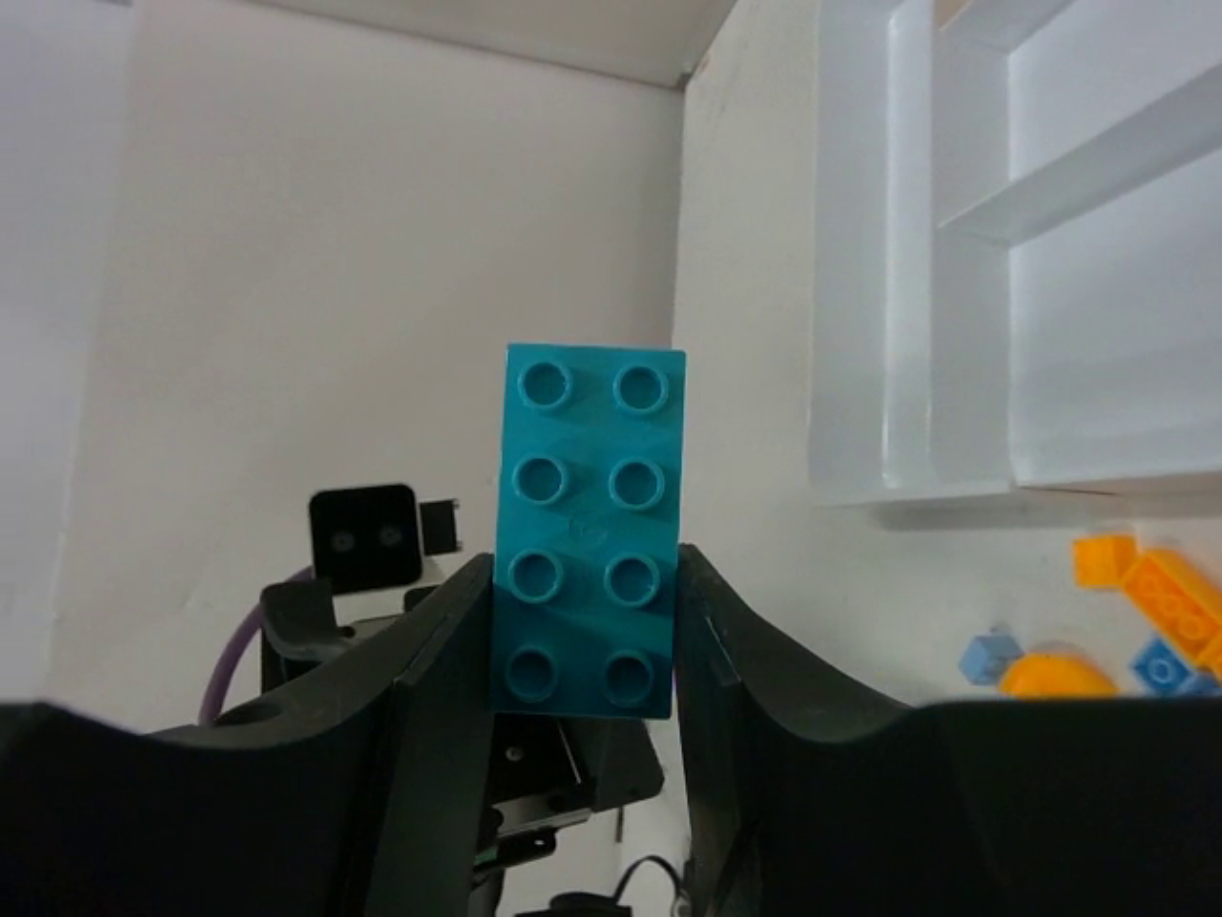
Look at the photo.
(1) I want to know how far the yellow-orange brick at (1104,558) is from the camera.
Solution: Approximately 234mm.
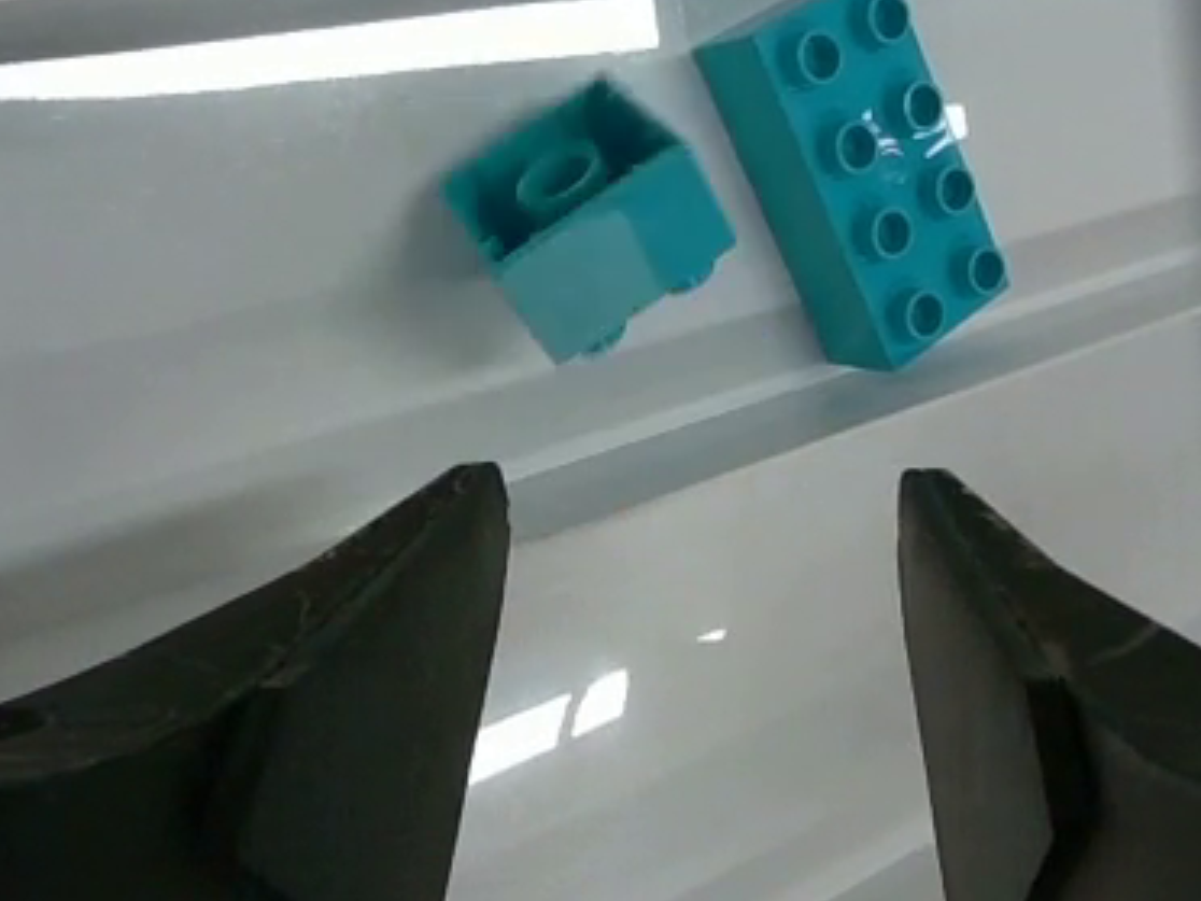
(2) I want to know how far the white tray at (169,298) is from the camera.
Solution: Approximately 175mm.
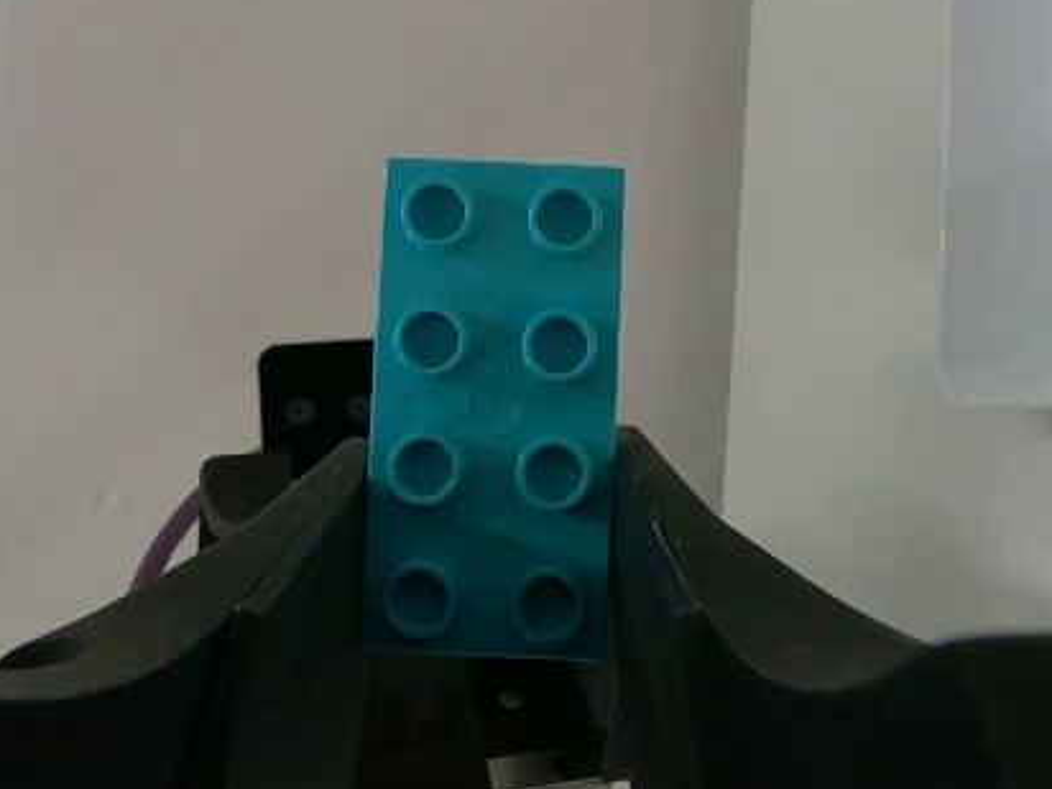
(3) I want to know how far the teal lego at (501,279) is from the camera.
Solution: Approximately 127mm.
